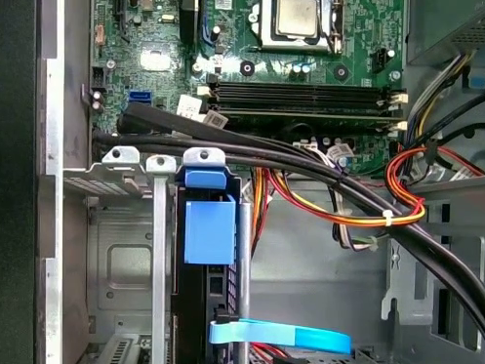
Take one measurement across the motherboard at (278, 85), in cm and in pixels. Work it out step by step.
Real size ≈ 24.2 cm
Opposite edges: (92, 85), (401, 85)
Size in the image = 401 − 92 = 309 px
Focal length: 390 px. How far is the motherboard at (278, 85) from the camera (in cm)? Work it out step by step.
Depth = focal length × real size / size in the image = 390 × 24.2 / 309 = 30.5 cm
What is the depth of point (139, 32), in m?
0.295
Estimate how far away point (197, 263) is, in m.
0.164
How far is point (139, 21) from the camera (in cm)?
29.2
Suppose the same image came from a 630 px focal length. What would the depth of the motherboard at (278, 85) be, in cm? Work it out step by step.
Depth = focal length × real size / size in the image = 630 × 24.2 / 309 = 49.3 cm
